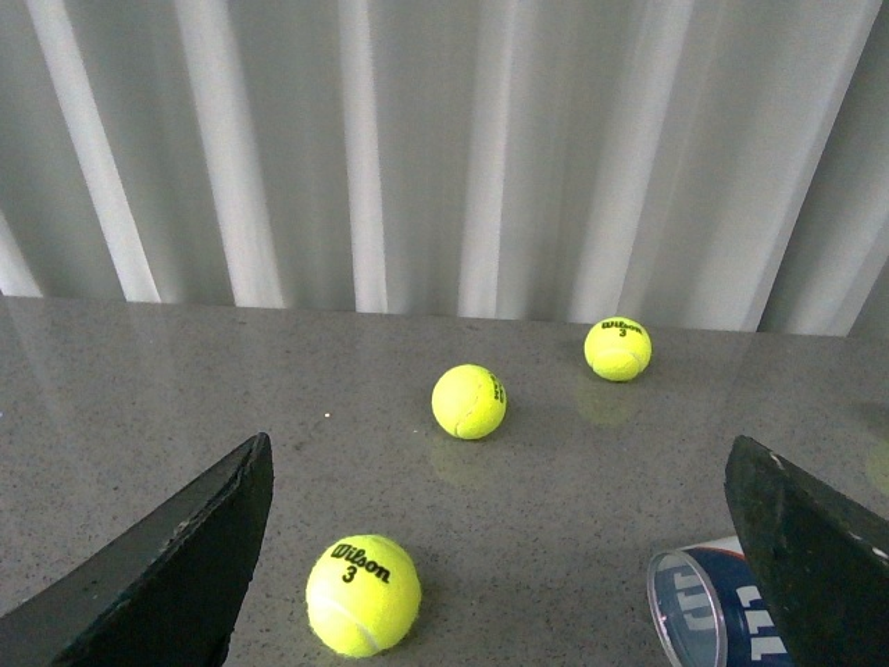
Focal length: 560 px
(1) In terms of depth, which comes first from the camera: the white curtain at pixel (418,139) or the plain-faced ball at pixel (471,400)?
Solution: The plain-faced ball is the nearer one.
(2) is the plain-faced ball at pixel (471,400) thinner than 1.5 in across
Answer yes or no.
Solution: no
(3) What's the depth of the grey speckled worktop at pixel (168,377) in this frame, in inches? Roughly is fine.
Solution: Roughly 22 in from the viewpoint.
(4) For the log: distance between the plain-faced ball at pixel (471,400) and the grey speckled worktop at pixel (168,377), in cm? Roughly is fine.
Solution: It comes to 32 cm.
